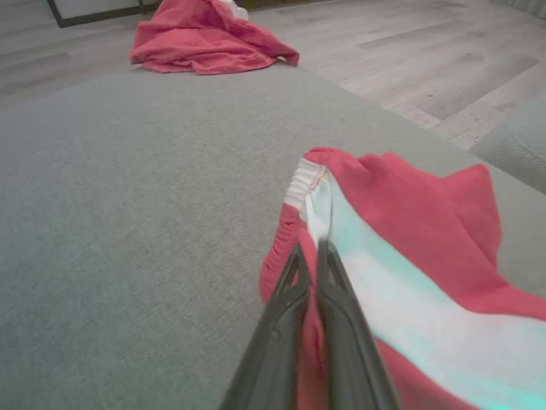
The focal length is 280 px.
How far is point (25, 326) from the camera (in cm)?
16.4
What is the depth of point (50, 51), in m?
1.308
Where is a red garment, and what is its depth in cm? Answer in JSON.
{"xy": [194, 39], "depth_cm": 39.2}
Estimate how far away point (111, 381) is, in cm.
14.5
